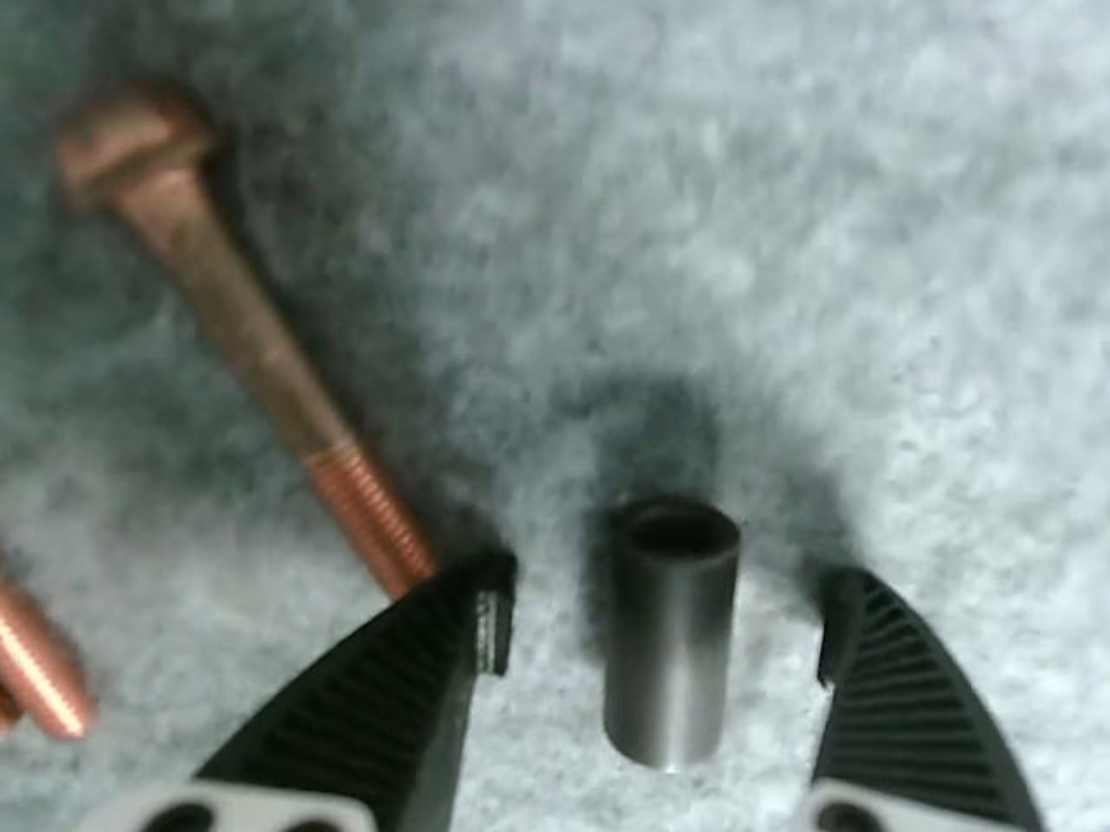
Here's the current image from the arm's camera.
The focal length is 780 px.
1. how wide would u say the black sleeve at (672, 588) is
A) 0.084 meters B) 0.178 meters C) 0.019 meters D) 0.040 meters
C
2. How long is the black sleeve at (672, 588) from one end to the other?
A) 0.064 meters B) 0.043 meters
B
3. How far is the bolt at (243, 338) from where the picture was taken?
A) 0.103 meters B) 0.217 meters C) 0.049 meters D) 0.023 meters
A
